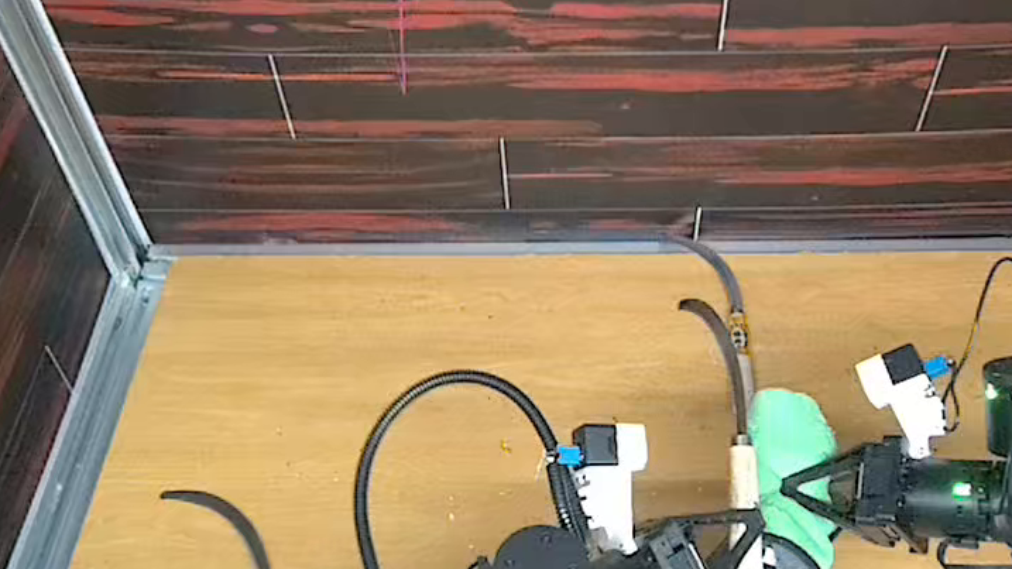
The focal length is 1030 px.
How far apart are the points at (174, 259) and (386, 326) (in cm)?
29.7
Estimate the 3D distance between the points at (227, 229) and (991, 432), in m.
0.91
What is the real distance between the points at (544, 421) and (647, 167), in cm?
49.8
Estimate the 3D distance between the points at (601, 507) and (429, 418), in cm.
14.9
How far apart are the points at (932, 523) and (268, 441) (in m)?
0.66
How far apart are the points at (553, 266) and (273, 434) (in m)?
0.37
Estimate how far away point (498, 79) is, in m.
1.06
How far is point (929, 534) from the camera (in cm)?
72.8
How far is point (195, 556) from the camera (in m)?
0.98
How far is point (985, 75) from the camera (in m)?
1.07
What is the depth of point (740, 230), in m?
1.25
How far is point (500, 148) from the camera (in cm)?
113.6
